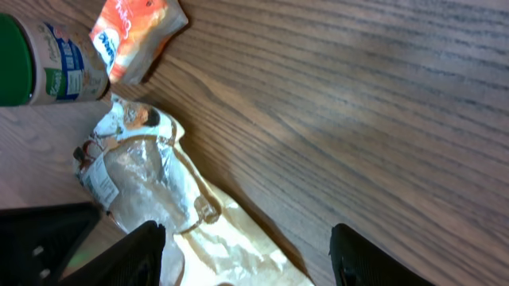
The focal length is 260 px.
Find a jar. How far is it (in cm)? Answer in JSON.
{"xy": [52, 68], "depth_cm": 18.6}
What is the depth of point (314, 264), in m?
0.187
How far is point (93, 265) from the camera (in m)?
0.063
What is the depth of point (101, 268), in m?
0.061
